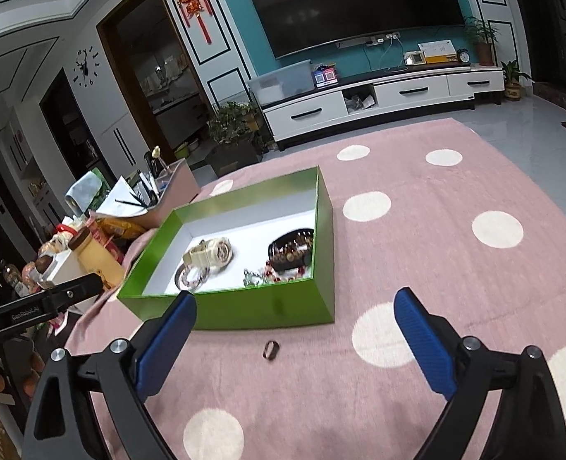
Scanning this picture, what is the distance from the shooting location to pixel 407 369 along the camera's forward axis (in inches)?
6.79

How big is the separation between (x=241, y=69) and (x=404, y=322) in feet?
7.39

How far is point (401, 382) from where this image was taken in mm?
166

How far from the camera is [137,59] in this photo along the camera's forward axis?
289.4 cm

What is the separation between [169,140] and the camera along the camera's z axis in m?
2.95

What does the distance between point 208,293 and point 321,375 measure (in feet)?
0.42

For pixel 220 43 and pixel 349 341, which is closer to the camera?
pixel 349 341

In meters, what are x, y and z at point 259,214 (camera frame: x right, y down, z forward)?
(-0.039, -0.025, 0.417)

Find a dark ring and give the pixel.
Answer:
(270, 350)

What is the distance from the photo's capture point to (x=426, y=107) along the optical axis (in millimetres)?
1550

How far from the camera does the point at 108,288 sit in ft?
1.45

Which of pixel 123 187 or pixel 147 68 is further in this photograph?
pixel 147 68

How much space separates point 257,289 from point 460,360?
0.572 ft

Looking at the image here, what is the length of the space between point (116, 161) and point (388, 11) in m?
3.26

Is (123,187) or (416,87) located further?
(416,87)

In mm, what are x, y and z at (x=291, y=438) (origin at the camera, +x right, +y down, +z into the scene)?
(4, 175, 161)

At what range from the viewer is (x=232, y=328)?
10.73 inches

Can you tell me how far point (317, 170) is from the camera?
0.34 metres
